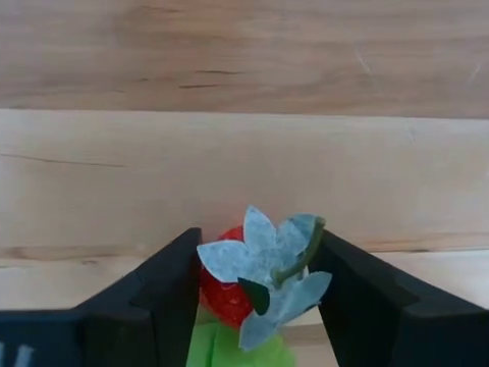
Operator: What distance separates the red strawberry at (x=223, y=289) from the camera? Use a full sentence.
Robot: The photo places the red strawberry at (x=223, y=289) at a depth of 0.090m.
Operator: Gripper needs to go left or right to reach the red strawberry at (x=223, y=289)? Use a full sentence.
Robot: The side of the gripper that the red strawberry at (x=223, y=289) is on is the left.
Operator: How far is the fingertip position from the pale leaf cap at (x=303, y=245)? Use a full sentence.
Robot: The pale leaf cap at (x=303, y=245) lies roughly 0.022m from the fingertips.
